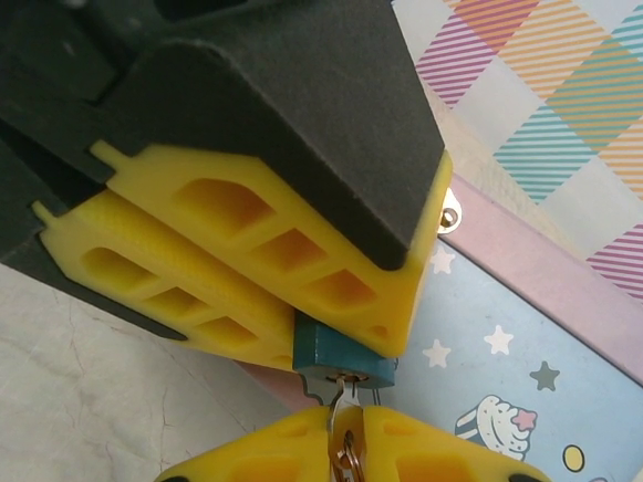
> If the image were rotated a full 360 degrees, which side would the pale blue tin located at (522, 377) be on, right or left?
right
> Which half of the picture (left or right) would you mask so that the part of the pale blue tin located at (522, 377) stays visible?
left
